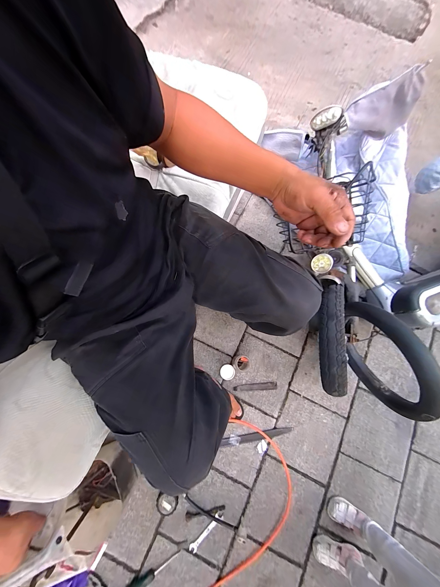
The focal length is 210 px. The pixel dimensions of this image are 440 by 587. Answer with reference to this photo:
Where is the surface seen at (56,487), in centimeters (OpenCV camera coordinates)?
(-30.1, 35.8, 38.1)

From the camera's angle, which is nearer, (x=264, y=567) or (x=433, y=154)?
(x=264, y=567)

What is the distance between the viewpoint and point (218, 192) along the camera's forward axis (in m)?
0.59

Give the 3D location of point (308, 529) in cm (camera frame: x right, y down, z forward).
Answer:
(30.2, 80.3, 70.9)

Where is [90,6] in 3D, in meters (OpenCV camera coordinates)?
(-0.096, -0.211, 0.157)

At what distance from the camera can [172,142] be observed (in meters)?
0.34

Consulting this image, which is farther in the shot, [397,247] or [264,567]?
[397,247]

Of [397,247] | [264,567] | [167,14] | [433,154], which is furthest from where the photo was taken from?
[167,14]

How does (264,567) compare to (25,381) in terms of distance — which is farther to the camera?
(264,567)

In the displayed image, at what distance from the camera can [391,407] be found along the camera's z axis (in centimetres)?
62.5

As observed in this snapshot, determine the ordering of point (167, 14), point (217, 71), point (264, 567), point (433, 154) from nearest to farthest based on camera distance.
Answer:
point (217, 71) → point (264, 567) → point (433, 154) → point (167, 14)

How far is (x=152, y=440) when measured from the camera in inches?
13.39

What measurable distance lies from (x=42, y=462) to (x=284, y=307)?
1.711 ft

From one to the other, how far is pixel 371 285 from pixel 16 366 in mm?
1050

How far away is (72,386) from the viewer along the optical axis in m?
0.43

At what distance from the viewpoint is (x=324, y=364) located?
0.57 m

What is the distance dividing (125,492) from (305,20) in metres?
2.45

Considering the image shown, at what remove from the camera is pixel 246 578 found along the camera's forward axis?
689mm

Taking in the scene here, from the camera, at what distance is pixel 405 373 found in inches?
33.70

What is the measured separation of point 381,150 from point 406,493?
127.4 cm

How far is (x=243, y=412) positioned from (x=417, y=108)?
5.778ft

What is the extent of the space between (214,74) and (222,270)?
2.077ft

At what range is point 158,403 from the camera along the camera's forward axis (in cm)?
37.1
